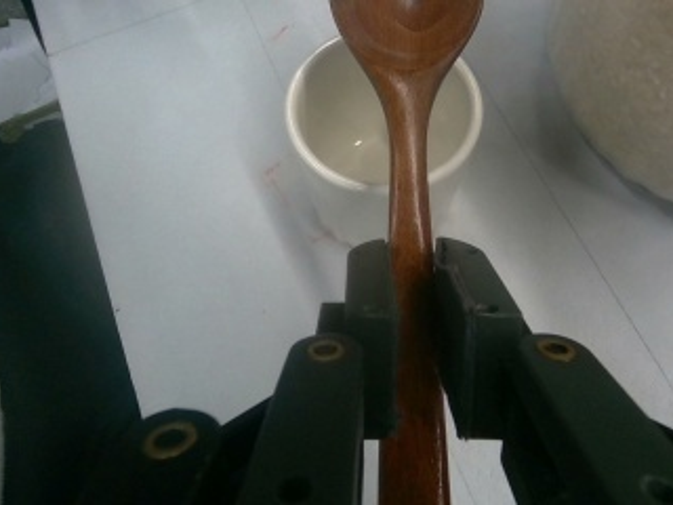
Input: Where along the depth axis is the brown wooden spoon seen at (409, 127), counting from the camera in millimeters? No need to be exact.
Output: 96
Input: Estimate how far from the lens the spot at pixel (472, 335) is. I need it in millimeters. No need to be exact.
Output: 70
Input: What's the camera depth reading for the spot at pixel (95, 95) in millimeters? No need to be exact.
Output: 244
